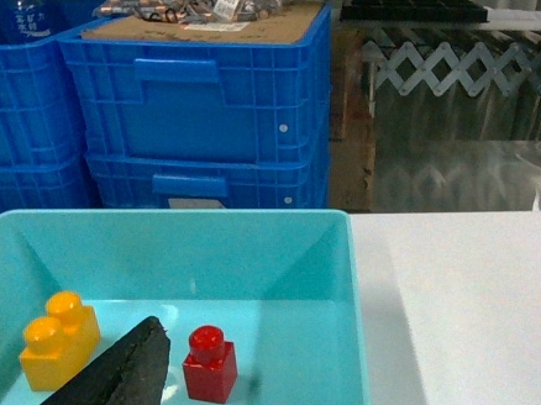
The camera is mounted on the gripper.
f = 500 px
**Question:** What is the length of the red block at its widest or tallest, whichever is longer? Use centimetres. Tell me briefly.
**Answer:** Approximately 5.9 cm.

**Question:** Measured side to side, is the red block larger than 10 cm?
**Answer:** nope

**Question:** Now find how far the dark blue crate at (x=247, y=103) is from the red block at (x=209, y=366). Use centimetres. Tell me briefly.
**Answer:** Somewhere around 36.8 cm.

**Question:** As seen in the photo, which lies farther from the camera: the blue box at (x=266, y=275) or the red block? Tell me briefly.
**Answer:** The blue box lies farther out.

